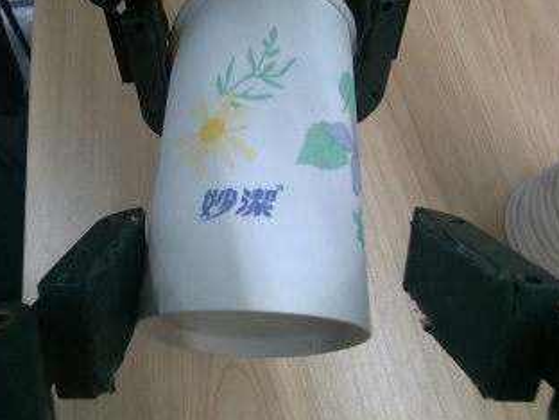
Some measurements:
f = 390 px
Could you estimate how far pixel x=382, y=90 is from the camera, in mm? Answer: 129
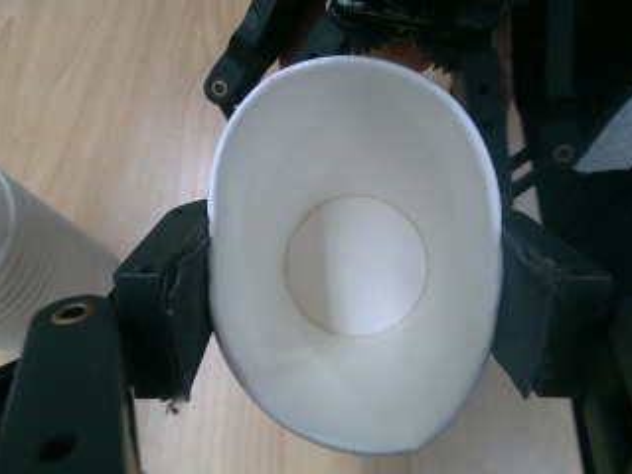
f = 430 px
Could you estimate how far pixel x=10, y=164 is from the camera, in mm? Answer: 281
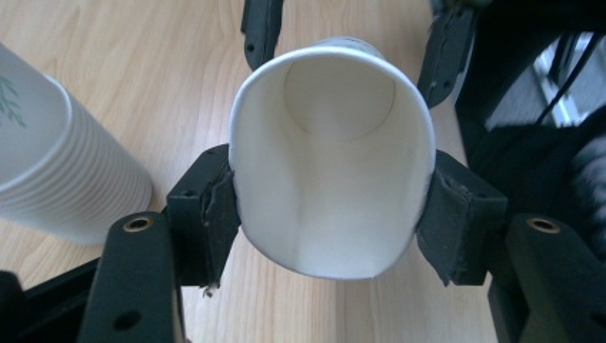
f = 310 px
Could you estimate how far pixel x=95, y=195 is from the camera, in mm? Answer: 180
